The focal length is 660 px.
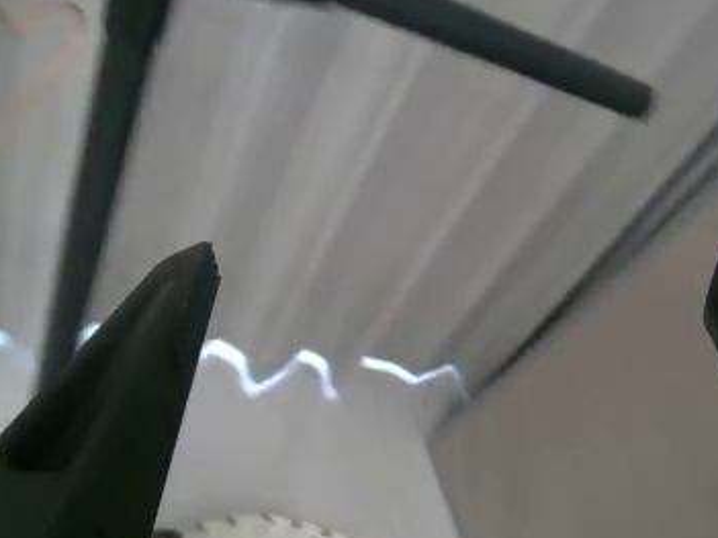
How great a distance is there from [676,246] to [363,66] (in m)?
0.622

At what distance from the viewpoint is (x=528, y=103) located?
1129mm

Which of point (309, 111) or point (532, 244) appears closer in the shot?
point (309, 111)

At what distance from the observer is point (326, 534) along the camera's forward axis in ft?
2.663

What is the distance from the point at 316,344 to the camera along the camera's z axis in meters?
1.500

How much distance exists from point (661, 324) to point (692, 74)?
0.462m

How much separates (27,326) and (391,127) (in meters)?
0.754

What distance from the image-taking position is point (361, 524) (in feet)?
4.434

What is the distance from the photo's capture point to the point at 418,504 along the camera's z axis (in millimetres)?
1444

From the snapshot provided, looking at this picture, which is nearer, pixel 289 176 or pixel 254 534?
pixel 254 534

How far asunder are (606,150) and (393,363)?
0.724 meters

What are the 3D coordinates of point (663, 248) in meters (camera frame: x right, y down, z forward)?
(0.547, -0.038, 1.150)

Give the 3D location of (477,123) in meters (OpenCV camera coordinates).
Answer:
(0.206, -0.251, 1.133)

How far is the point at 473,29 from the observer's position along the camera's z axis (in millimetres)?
313

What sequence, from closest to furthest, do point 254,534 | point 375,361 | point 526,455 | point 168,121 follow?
point 254,534
point 168,121
point 526,455
point 375,361

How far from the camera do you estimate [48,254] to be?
1135 mm

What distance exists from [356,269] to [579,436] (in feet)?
1.774

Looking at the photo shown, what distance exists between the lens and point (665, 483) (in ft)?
3.474

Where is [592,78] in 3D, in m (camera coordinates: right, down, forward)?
(0.131, -0.107, 0.363)

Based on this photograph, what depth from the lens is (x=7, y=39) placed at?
859 millimetres

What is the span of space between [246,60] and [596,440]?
0.885m

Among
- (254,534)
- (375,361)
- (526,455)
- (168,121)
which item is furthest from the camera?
(375,361)
